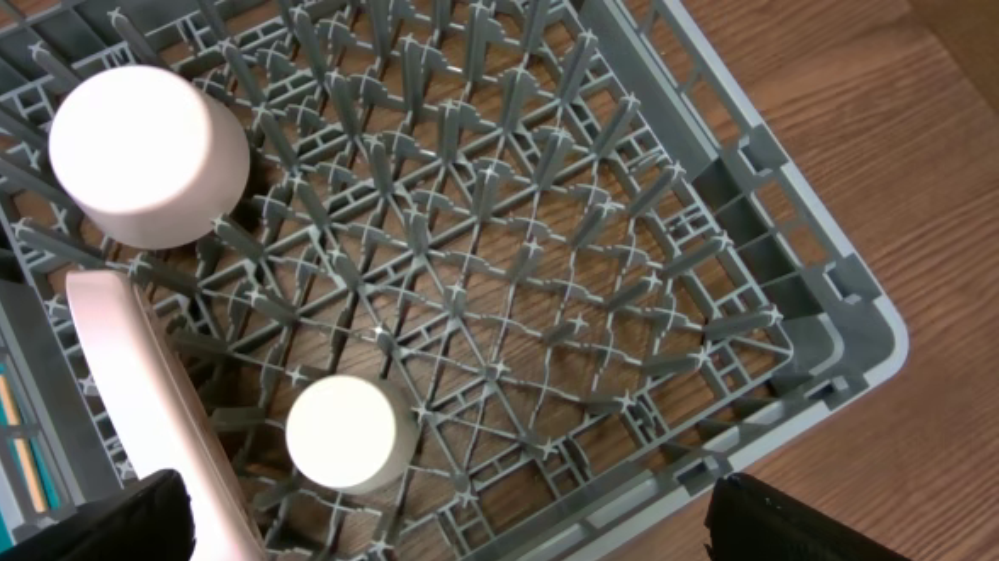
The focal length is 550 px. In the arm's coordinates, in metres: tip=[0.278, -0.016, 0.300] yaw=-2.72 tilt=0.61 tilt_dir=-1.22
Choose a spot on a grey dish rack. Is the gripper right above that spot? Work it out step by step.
Grey dish rack: at (646, 260)
Where the gripper would land: (432, 428)
Gap right in the image ≈ 0.156 m
Gap up in the image ≈ 0.120 m
Image right, in the arm's axes = (cos(yaw), sin(yaw)) = (cos(-2.72), sin(-2.72)) = (-0.912, -0.409)
Image up, in the arm's axes = (-sin(yaw), cos(yaw)) = (0.409, -0.912)
Move = gap right * image right + gap up * image up = 0.156 * (-0.912, -0.409) + 0.120 * (0.409, -0.912) = (-0.093, -0.173) m
Goal = tip + move = (0.278, -0.016) + (-0.093, -0.173) = (0.185, -0.189) m
Distance to move = sqrt((-0.093)^2 + (-0.173)^2) = 0.196 m
Lined up (within 0.02 m)? 0.196 >= 0.02, so no
